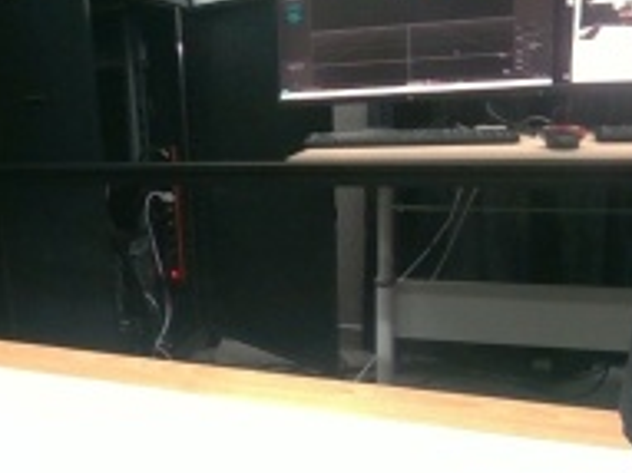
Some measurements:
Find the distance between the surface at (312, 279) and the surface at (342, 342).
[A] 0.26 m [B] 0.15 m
[A]
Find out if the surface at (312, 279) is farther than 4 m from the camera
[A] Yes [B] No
[B]
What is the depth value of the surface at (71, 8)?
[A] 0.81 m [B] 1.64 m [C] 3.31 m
[B]
